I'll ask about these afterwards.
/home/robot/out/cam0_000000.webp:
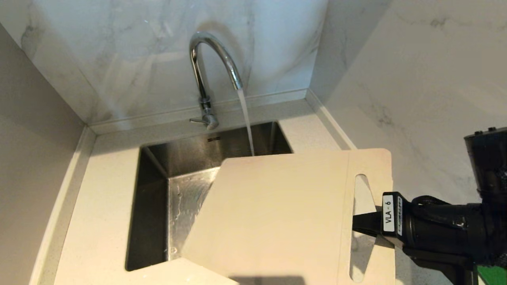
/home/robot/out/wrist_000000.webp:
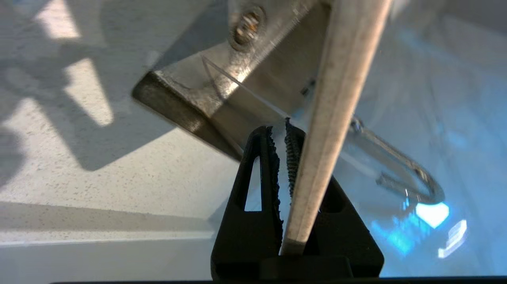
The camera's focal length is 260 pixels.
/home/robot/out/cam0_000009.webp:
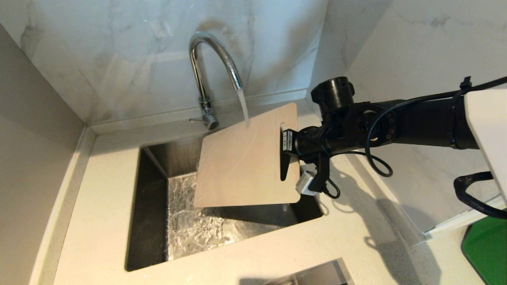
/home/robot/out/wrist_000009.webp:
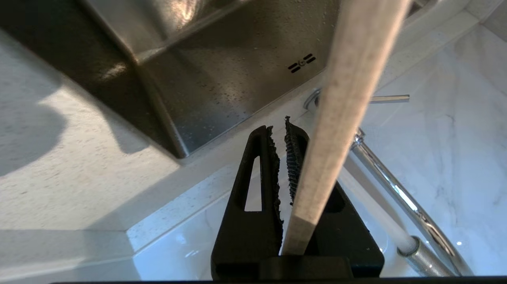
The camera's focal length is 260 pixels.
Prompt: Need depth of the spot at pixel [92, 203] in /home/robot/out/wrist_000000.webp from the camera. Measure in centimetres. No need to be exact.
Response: 34

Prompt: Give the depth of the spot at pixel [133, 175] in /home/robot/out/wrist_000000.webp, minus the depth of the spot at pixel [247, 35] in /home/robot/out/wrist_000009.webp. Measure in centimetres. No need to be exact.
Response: -9

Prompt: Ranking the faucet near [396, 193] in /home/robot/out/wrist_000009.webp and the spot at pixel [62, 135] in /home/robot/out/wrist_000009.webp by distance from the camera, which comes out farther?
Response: faucet near [396, 193] in /home/robot/out/wrist_000009.webp

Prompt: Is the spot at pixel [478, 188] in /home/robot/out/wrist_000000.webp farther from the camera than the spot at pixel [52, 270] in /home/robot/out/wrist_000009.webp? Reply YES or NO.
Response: YES

